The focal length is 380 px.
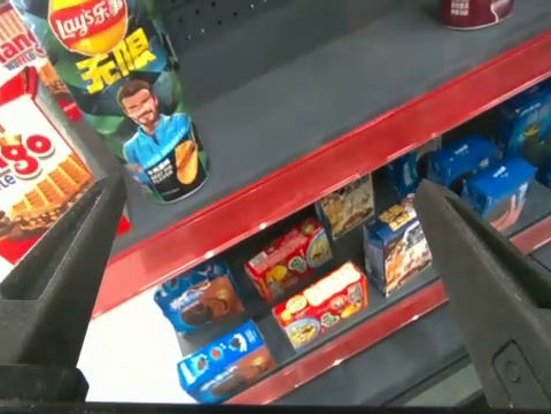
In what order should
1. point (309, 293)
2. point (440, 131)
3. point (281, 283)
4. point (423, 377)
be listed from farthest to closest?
point (423, 377)
point (281, 283)
point (309, 293)
point (440, 131)

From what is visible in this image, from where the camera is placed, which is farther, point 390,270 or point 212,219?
point 390,270

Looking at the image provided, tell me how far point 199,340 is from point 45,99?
0.532 m

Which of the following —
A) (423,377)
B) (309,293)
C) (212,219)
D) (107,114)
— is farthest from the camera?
(423,377)

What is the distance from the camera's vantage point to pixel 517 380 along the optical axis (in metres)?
0.084

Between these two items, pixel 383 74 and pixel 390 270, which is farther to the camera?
pixel 390 270

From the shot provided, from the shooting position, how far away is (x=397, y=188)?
0.772 m

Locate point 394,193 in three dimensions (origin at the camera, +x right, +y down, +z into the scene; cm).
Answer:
(23.5, -2.6, 77.4)

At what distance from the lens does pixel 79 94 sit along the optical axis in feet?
0.778

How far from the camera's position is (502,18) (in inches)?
15.42

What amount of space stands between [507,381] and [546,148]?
0.844 m

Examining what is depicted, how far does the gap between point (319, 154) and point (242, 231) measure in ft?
0.307

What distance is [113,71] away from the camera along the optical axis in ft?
0.769

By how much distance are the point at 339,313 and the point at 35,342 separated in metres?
0.581

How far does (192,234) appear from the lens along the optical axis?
1.021 feet

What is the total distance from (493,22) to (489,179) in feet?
0.929

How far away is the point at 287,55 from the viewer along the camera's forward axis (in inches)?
17.23

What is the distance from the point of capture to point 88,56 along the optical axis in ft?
0.723

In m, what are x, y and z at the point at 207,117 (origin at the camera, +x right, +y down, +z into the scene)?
(-0.072, -0.094, 0.393)

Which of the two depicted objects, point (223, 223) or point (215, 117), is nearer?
point (223, 223)

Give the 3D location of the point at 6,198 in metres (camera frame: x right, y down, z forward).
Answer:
(-0.188, -0.006, 0.245)

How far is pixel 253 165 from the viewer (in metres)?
0.329

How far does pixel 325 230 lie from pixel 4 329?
68.6 centimetres
